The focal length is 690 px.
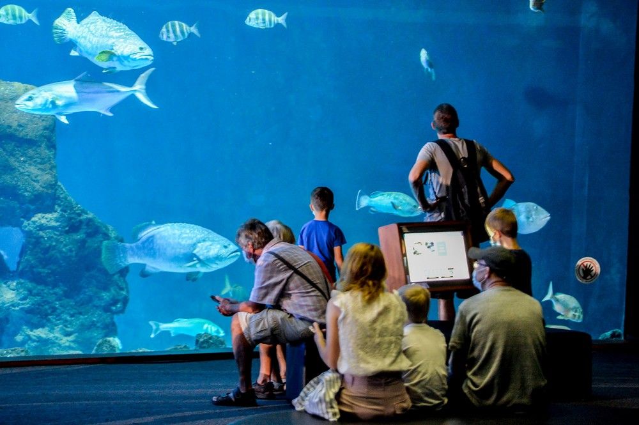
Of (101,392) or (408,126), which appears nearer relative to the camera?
(101,392)

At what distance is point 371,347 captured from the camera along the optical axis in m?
2.89

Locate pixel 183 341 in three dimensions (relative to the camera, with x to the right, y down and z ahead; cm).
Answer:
(-511, 486, 2583)

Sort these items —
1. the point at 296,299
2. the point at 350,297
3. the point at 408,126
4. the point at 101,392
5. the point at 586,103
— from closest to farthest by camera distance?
the point at 350,297, the point at 296,299, the point at 101,392, the point at 586,103, the point at 408,126

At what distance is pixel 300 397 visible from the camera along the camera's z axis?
3234 millimetres

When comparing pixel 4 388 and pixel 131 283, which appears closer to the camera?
pixel 4 388

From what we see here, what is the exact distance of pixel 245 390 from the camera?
3861 mm

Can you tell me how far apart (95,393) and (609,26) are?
1574cm

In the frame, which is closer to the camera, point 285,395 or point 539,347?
point 539,347

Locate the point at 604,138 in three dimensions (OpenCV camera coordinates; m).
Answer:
(5.98, -1.56, 14.41)

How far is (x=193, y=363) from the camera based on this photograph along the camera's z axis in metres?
5.99

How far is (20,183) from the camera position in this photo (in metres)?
14.1

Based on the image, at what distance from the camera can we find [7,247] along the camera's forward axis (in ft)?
52.2

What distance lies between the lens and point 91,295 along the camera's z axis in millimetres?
14633

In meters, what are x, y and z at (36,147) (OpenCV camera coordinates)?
(-5.46, -1.26, 13.24)

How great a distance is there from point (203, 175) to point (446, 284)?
3088 centimetres

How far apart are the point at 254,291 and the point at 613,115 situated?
44.4ft

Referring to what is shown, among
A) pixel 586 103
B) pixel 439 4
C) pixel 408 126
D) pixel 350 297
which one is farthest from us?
pixel 408 126

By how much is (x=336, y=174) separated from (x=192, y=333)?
21.2 m

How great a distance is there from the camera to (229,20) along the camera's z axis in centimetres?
3219

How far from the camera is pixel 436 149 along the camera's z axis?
4262 mm

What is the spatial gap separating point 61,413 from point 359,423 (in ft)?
5.95

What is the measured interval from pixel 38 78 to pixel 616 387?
32.6 m
